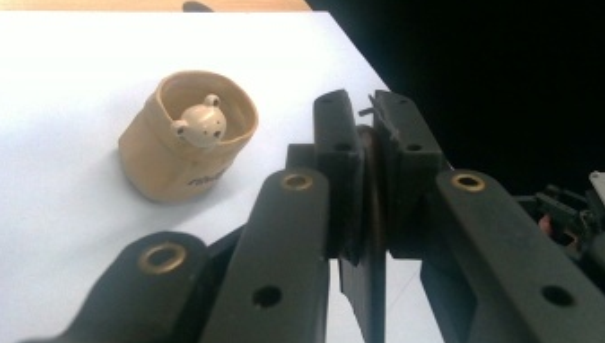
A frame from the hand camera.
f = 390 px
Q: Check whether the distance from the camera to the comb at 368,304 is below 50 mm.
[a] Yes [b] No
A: [b] No
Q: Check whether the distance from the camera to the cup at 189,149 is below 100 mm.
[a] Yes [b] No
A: [b] No
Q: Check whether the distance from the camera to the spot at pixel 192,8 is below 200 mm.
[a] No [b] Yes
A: [a] No
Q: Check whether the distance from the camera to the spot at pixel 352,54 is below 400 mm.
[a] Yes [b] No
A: [b] No
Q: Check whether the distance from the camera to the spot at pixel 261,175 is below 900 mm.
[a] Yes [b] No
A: [a] Yes
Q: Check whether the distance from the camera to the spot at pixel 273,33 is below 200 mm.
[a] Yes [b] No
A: [b] No
